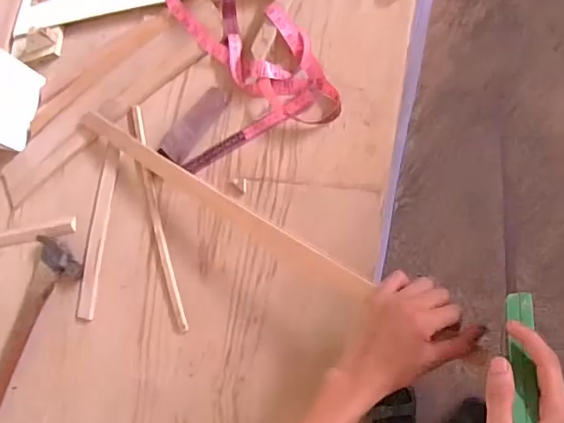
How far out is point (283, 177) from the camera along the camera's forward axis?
0.652 meters

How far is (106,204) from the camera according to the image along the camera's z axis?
0.711m

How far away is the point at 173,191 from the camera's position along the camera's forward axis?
68.4cm

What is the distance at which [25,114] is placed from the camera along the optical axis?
767 mm

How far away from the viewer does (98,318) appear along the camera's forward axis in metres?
0.693

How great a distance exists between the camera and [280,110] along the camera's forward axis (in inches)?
26.02

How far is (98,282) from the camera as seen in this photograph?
0.701m

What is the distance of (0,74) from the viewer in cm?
70.7
